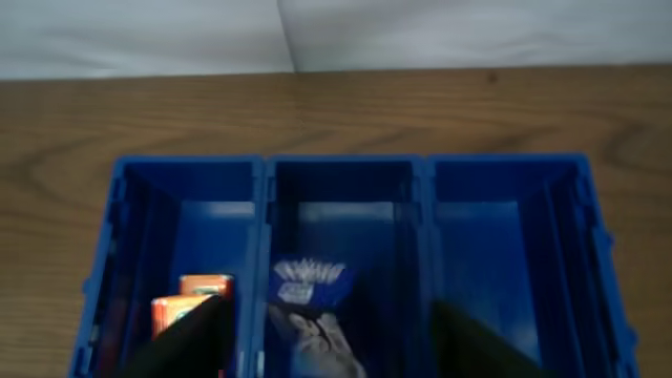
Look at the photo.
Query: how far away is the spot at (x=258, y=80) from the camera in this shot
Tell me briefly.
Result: About 33.7 cm.
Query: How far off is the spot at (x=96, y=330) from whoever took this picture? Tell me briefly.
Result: I'd estimate 19.0 cm.
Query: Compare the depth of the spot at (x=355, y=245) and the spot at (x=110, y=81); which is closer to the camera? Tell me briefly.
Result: Looks like the spot at (x=355, y=245).
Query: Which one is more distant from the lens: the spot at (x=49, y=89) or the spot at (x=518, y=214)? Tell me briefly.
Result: The spot at (x=49, y=89) is deeper.
